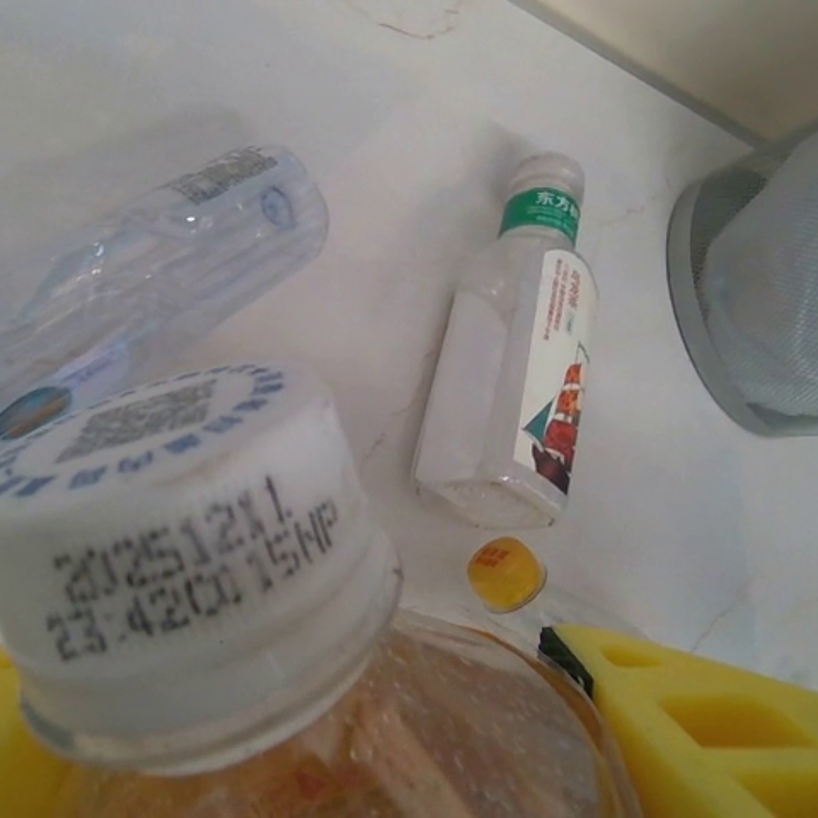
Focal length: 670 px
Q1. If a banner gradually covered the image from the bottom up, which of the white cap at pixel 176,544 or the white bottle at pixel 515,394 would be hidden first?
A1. The white cap.

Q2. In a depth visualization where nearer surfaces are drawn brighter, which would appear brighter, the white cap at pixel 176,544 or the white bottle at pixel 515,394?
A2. The white cap.

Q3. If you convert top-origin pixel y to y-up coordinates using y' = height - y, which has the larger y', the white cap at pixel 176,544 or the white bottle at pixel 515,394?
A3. The white bottle.

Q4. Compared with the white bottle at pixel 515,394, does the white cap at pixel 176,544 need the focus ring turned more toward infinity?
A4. No.

